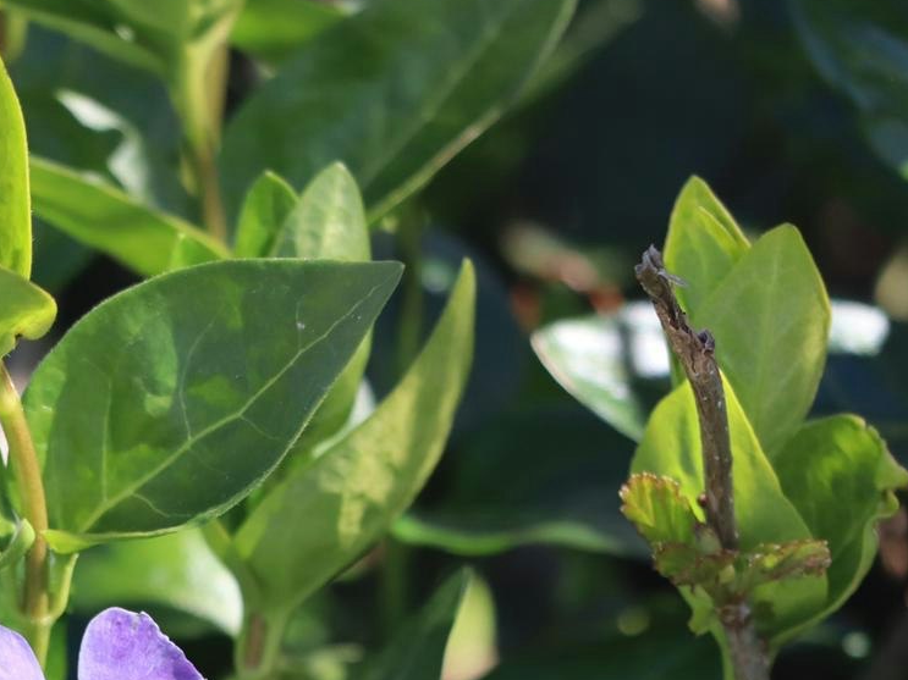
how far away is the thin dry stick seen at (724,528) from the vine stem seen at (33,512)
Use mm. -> roughly 90 millimeters
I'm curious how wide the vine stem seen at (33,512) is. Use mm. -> I'd say 3 millimeters.
